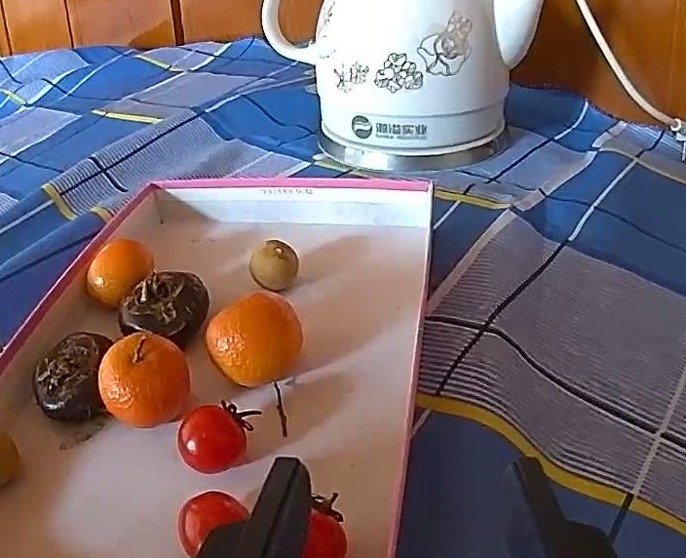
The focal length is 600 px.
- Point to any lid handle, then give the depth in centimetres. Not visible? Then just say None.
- None
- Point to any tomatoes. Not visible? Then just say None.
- (212, 440)
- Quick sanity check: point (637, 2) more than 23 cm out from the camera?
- yes
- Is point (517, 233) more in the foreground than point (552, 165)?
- yes
